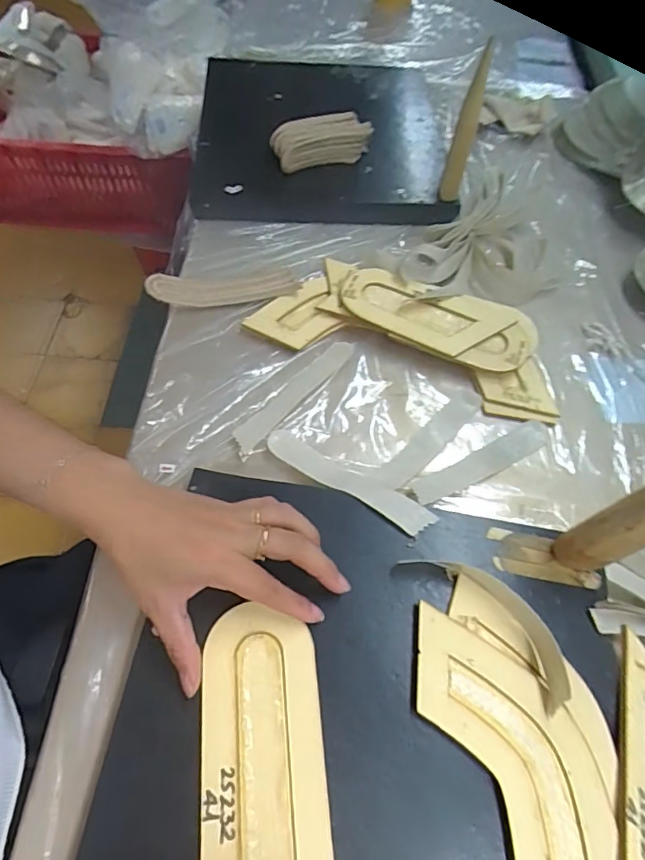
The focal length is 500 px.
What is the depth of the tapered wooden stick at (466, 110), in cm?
52.2
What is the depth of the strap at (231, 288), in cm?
49.0
